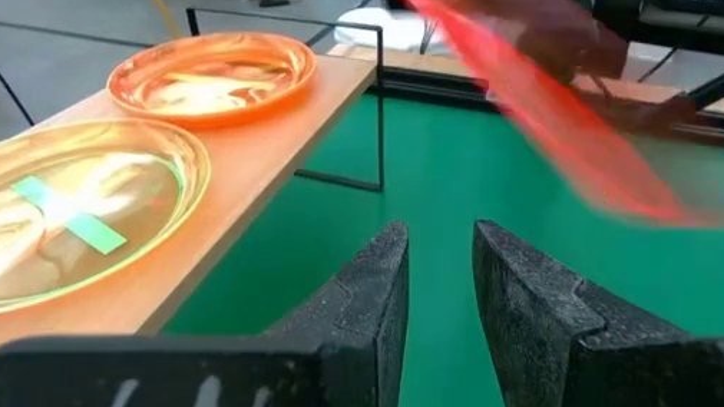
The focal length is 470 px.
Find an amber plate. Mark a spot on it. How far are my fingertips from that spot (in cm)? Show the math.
Where the fingertips would meet: at (444, 249), depth: about 11.0 cm
Amber plate: at (198, 82), depth: about 37.1 cm
Forward = object depth - fingertip depth = 37.1 - 11.0 = 26.1 cm
Right of the fingertips: about -17.3 cm
Down from the fingertips: about -8.8 cm
Straight-line distance = sqrt(forward^2 + right^2 + down^2) = sqrt(26.1^2 + (-17.3)^2 + (-8.8)^2) = 32.5 cm
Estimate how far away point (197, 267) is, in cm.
22.7
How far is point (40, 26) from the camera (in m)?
3.07
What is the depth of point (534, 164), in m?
0.55
